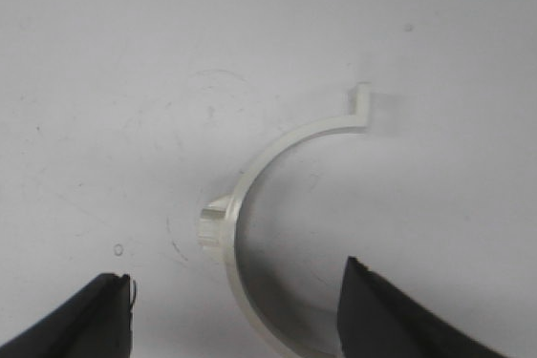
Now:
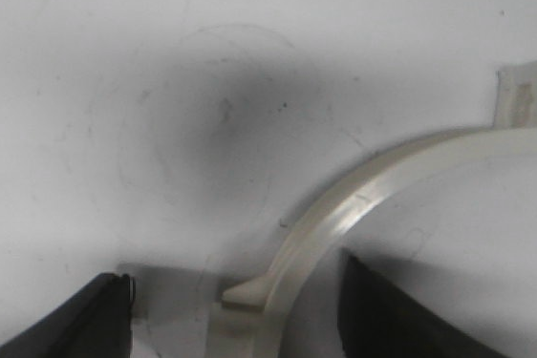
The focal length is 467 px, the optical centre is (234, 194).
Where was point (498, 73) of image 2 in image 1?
[348, 94]
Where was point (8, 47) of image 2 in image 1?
[100, 81]
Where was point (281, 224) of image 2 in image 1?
[241, 172]
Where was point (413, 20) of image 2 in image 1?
[305, 67]
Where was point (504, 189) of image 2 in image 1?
[356, 152]
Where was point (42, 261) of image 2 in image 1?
[112, 192]
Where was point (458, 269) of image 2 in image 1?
[334, 195]
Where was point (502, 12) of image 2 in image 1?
[349, 63]
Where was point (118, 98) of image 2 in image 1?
[155, 107]
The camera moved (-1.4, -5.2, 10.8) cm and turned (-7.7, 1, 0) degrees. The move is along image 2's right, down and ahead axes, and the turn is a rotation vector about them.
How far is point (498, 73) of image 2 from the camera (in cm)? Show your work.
In image 1: (348, 94)
Lens distortion: small
Without the rotation = (348, 94) rotated by (7.7, -1, 0) degrees = (344, 27)
Parallax in x = 344 - 498 = -154 px
Pixels from centre = 344 - 234 = 110 px
Depth = (focal length * move right - pixels from centre * move ahead) / parallax = (467 * (-1.4) - 110 * 10.8) / (-154) = (-653.8 - 1188) / (-154) = -1841.8 / (-154) = 12.0 cm
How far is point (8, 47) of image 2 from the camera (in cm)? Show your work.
In image 1: (100, 81)
Lens distortion: small
Without the rotation = (100, 81) rotated by (7.7, -1, 0) degrees = (85, 11)
Parallax in x = 85 - 8 = 77 px
Pixels from centre = 85 - 234 = -149 px
Depth = (focal length * move right - pixels from centre * move ahead) / parallax = (467 * (-1.4) - (-149) * 10.8) / 77 = (-653.8 - (-1609.2)) / 77 = 955.4 / 77 = 12.4 cm
